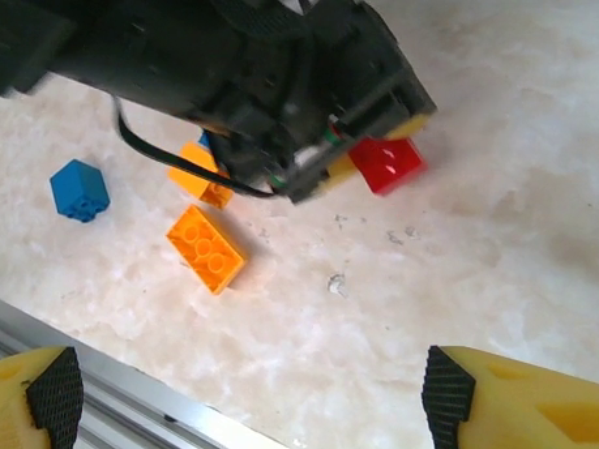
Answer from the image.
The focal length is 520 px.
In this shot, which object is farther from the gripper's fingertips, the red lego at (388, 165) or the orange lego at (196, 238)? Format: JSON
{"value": "orange lego"}

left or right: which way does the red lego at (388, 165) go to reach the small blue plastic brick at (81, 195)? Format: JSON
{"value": "left"}

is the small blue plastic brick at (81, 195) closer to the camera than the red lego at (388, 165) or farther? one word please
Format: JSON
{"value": "farther"}

